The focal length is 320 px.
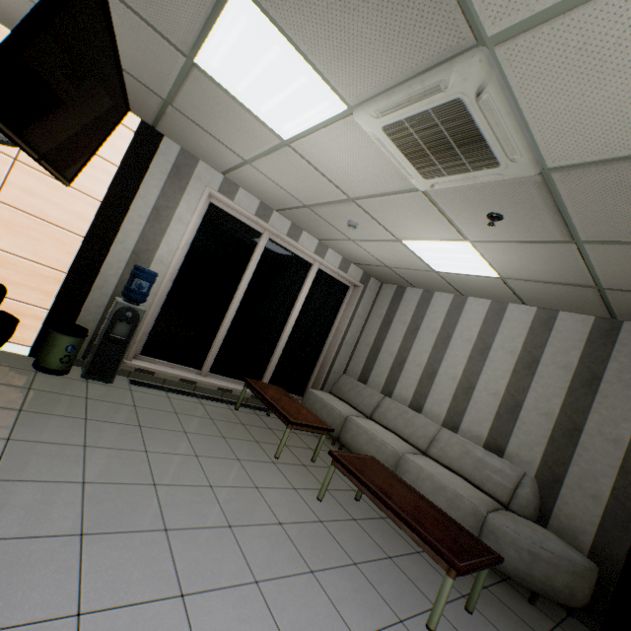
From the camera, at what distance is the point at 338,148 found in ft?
9.46

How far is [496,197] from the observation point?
2.63 meters

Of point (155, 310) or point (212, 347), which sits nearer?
point (155, 310)

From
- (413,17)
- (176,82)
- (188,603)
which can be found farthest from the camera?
(176,82)

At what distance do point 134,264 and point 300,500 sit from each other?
3.68 m

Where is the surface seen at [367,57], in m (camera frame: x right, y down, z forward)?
(0.31, -1.54, 1.89)

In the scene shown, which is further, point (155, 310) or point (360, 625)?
point (155, 310)

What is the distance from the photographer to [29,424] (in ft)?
8.71

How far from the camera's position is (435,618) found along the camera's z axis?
230 cm

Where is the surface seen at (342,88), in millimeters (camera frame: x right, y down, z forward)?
(188, -1577, 2189)

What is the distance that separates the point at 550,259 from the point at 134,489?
4.31m

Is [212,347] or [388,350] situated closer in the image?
[212,347]

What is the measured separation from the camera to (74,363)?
4.18 meters

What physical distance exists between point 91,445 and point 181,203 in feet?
10.8

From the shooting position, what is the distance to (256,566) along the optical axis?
7.24ft

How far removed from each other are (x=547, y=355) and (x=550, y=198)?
2.79 m

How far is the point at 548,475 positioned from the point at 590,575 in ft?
3.11

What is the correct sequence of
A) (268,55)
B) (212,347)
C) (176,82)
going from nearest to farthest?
(268,55) → (176,82) → (212,347)

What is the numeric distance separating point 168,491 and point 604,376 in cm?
492

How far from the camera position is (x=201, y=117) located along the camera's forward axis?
338 centimetres

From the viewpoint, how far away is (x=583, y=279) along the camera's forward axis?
10.9ft

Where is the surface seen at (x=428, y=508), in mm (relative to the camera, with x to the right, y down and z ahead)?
(1103, 1883, 3082)

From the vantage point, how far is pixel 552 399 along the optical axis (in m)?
4.11
